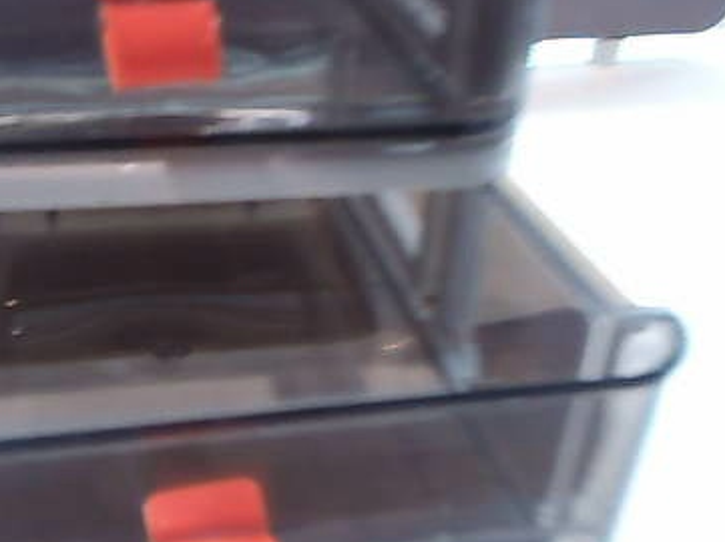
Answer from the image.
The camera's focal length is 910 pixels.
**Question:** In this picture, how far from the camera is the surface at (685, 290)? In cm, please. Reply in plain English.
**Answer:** From where the picture was taken, the surface at (685, 290) is about 45cm away.

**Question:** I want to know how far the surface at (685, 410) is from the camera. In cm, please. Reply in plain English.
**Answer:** In camera coordinates, the surface at (685, 410) has a depth of 36cm.

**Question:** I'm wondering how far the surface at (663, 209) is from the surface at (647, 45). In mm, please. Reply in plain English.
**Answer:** The direct distance between the surface at (647, 45) and the surface at (663, 209) works out to 362mm.

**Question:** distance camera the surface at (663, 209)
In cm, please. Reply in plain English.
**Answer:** The surface at (663, 209) is at a depth of 54cm.

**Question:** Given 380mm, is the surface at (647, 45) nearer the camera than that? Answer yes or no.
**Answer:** No

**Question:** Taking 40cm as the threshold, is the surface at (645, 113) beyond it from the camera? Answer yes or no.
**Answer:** Yes

